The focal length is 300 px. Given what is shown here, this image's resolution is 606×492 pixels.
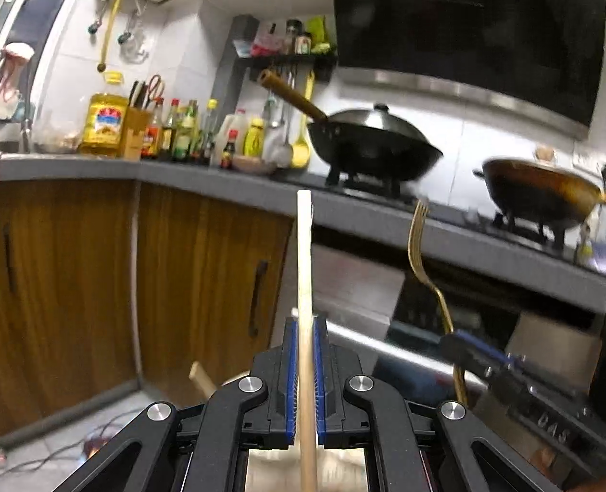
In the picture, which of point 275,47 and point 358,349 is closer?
point 358,349

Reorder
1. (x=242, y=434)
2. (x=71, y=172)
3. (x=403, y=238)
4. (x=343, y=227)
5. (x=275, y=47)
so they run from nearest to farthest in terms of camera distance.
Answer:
(x=242, y=434), (x=403, y=238), (x=343, y=227), (x=71, y=172), (x=275, y=47)

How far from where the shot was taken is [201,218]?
1.927ft

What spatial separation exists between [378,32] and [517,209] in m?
0.69

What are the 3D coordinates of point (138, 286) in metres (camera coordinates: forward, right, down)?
(0.742, -0.467, 0.112)

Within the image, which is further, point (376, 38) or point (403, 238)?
point (376, 38)

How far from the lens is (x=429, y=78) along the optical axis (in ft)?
2.53

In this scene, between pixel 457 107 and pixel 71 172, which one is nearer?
pixel 71 172

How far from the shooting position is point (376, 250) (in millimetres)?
496

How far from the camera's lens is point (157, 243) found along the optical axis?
67.1 cm

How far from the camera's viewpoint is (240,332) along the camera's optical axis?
0.57m

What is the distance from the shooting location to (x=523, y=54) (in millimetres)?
548

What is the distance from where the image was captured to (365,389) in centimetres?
7.3

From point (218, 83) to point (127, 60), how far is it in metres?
0.44

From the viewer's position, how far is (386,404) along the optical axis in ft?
0.22

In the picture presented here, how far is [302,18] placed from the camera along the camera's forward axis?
0.96m

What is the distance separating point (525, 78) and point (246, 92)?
1094mm

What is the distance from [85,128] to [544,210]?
4.518ft

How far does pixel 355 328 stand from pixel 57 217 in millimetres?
671

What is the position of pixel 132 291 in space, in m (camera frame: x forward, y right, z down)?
(0.753, -0.498, 0.130)

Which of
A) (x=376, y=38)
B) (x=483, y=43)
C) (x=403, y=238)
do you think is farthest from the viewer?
(x=376, y=38)

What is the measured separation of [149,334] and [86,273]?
260mm

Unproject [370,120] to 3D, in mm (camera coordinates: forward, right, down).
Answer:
(587, 144, -270)
